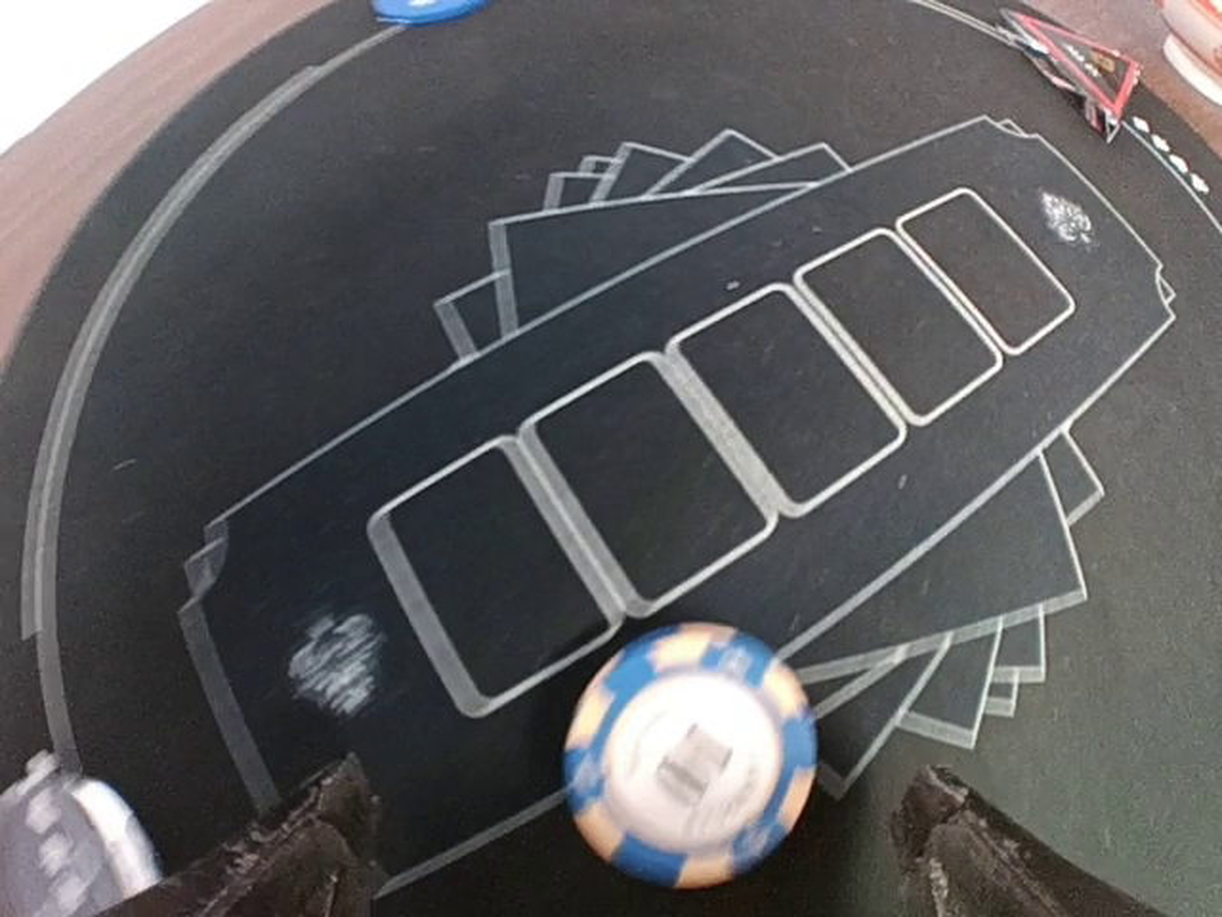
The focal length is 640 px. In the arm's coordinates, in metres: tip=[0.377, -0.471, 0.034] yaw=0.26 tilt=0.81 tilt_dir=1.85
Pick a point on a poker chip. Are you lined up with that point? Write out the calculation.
Poker chip: at (690, 746)
Spot straight below the gripper: (635, 810)
Error right in the image ≈ 0.008 m
Error up in the image ≈ 0.011 m
Image right, in the arm's axes = (cos(yaw), sin(yaw)) = (cos(0.26), sin(0.26)) = (0.966, 0.257)
Image up, in the arm's axes = (-sin(yaw), cos(yaw)) = (-0.257, 0.966)
Move = error right × image right + error up × image up = 0.008 × (0.966, 0.257) + 0.011 × (-0.257, 0.966) = (0.005, 0.013) m
Goal = tip + move = (0.377, -0.471) + (0.005, 0.013) = (0.382, -0.458) m
Length of the move = √(0.005² + 0.013²) = 0.014 m
Lined up (within 0.02 m)? 0.014 < 0.02, so yes
